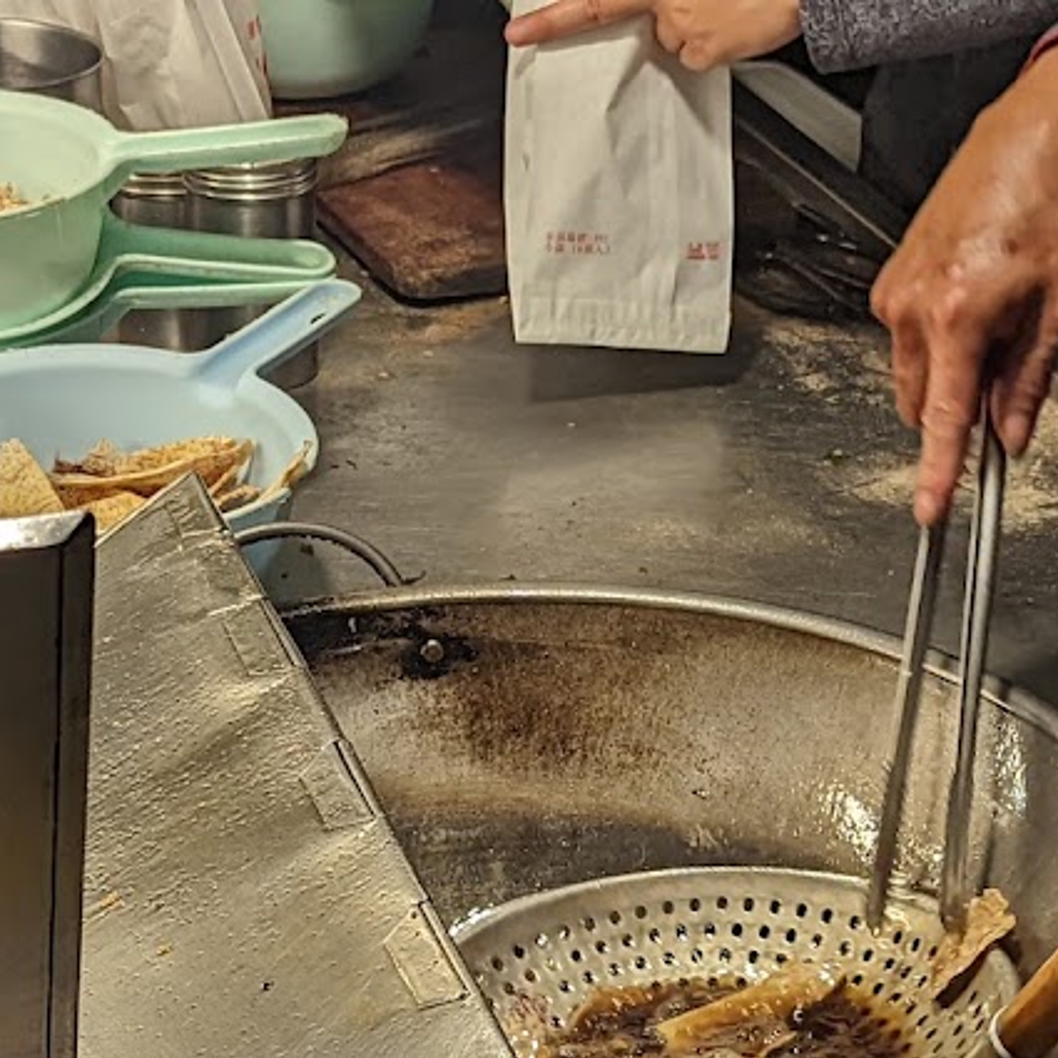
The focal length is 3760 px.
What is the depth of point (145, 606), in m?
1.537
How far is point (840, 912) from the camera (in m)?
1.657
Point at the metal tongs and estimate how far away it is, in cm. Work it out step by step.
Position in the image: (964, 705)
Edge pixels: (884, 924), (987, 409)
Size in the image = √((987 - 884)² + (924 - 409)²) = 525 px
Real size ≈ 22.4 cm
Depth = focal length × real size / size in the image = 3760 × 22.4 / 525 = 160.4 cm
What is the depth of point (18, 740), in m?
1.070
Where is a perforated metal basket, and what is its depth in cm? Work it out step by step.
Position in the image: (730, 949)
Edge pixels: (456, 939), (992, 1021)
Size in the image = √((992 - 456)² + (1021 - 939)²) = 542 px
Real size ≈ 23.8 cm
Depth = focal length × real size / size in the image = 3760 × 23.8 / 542 = 165.1 cm
